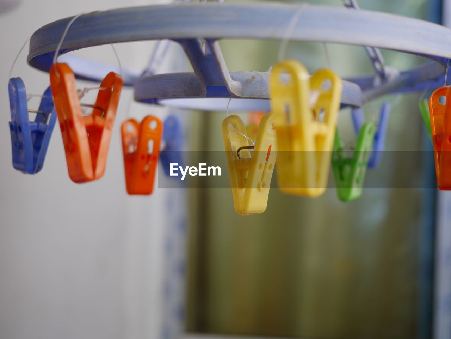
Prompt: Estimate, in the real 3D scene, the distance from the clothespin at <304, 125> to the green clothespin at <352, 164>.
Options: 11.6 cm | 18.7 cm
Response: 18.7 cm

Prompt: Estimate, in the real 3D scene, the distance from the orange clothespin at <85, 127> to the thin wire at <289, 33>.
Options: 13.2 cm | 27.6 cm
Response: 13.2 cm

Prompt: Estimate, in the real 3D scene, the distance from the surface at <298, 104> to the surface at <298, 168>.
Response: 3.1 cm

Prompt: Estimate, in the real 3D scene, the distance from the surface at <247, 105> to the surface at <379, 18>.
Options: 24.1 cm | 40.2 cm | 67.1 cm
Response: 24.1 cm

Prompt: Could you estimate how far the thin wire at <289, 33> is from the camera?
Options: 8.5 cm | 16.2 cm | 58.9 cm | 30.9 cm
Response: 30.9 cm

